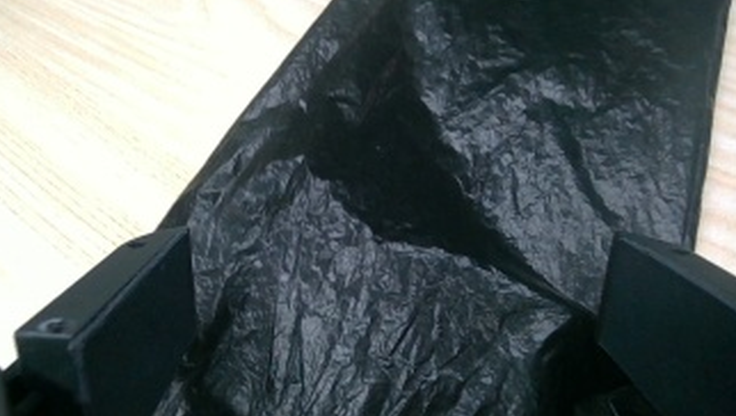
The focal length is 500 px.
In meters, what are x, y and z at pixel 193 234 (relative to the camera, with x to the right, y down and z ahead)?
(-0.043, 0.006, 0.120)

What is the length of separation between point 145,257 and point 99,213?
0.07 m

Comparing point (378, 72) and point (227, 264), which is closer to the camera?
point (227, 264)

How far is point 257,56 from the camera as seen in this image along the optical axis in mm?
167

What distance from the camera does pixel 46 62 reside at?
166 millimetres

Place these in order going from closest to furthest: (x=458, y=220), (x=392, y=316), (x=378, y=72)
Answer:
(x=392, y=316) → (x=458, y=220) → (x=378, y=72)

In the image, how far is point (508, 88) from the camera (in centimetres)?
14.7

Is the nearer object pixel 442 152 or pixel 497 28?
pixel 442 152

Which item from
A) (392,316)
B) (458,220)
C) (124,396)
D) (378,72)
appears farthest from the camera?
(378,72)

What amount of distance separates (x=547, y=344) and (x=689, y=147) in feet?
0.27

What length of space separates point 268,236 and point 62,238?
55mm

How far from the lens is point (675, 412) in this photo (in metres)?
0.07

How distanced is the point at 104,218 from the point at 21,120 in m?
0.05

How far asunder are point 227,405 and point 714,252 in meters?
0.12

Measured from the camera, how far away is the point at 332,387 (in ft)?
0.35

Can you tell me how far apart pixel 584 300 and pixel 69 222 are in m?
0.13

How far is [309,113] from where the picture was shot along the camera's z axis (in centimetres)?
14.1

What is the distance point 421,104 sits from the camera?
14.0 cm

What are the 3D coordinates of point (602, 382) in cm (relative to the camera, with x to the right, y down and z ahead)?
(4.3, 3.2, 9.2)

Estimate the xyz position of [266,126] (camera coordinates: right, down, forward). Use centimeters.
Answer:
(-3.0, -2.4, 14.5)

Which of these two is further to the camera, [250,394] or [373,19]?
[373,19]

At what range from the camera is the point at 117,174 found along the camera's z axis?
5.46 inches

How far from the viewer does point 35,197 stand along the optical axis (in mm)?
134
